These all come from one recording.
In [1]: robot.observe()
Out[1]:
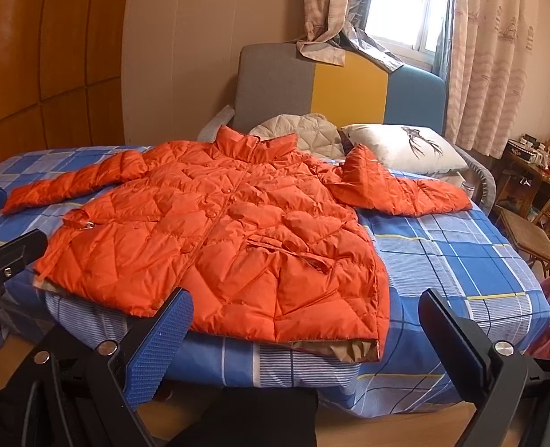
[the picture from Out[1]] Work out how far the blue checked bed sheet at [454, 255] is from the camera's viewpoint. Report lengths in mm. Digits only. 460
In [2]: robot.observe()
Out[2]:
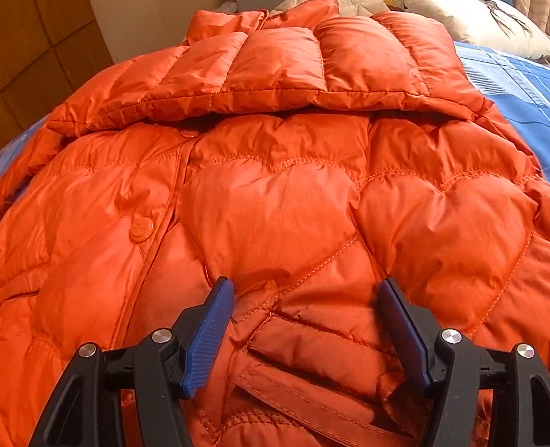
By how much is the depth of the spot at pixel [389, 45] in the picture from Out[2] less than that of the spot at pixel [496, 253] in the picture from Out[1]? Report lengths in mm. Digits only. 309
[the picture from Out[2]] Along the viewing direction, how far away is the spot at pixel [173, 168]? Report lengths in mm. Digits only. 170
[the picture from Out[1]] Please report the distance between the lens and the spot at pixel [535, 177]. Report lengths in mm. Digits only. 1133
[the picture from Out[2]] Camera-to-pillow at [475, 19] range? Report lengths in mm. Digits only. 403
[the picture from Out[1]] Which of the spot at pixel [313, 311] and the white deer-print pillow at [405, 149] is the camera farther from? white deer-print pillow at [405, 149]
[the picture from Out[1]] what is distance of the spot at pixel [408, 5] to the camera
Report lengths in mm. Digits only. 1117
